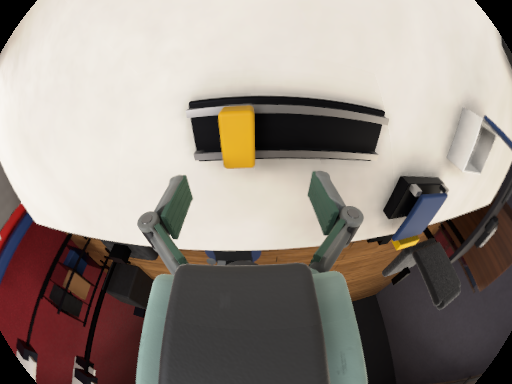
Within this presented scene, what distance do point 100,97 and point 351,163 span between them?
0.333 metres

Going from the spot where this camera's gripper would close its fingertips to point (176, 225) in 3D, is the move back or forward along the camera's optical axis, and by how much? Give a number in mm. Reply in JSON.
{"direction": "back", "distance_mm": 29}

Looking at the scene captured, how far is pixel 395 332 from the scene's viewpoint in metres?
2.539

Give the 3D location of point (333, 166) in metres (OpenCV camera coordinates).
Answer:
(0.099, -0.033, 0.208)

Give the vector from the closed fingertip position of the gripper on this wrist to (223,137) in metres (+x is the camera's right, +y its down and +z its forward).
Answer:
(-0.022, -0.040, 0.005)

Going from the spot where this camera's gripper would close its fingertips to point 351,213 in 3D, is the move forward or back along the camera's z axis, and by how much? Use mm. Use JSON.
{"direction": "back", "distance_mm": 45}

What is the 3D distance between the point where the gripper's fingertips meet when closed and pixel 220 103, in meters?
0.085

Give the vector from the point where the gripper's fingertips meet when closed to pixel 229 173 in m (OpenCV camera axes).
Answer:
(-0.027, -0.017, 0.075)

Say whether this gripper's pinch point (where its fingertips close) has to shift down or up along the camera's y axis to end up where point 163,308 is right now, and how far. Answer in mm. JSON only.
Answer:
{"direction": "down", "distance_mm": 44}

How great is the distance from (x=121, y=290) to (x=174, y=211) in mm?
2755

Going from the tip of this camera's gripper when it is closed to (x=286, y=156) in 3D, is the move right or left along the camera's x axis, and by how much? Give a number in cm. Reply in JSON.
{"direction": "right", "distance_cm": 3.7}

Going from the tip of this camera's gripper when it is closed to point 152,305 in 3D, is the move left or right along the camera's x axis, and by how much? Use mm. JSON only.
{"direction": "left", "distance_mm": 29}

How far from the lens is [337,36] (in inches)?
4.35

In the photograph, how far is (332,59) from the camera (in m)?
0.127

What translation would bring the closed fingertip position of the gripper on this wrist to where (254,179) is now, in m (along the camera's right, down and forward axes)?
(0.003, -0.010, 0.082)

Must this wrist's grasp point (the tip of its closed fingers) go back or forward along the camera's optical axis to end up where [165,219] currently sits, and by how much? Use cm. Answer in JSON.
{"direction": "back", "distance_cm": 4.1}

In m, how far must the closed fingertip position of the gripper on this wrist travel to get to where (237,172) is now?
0.079

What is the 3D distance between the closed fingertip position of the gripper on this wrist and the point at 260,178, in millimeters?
83

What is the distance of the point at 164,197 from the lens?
0.348 feet

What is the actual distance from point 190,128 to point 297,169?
0.134m
